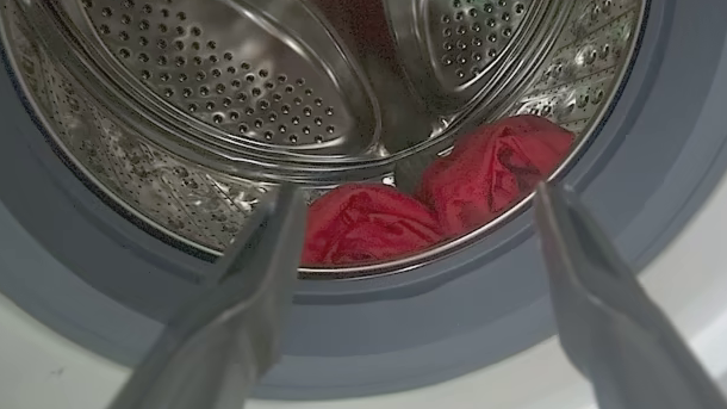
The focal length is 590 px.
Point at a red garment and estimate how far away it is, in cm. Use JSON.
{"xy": [507, 156], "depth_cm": 42.4}
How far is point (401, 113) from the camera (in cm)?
65.9
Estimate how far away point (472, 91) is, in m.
0.66
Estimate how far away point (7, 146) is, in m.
0.23
